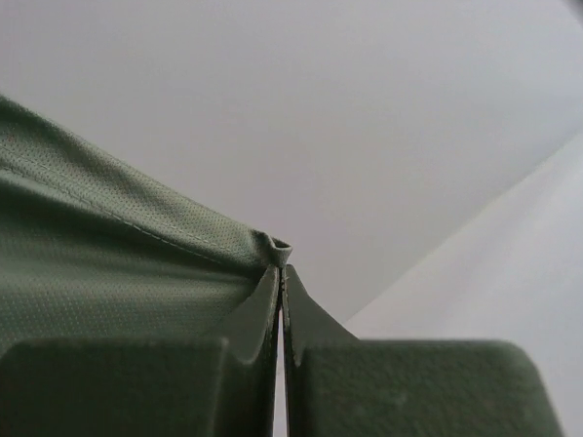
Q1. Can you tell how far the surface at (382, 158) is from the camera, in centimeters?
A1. 62.5

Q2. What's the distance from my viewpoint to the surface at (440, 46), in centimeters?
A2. 60.3

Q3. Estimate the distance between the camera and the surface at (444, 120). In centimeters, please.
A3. 62.1

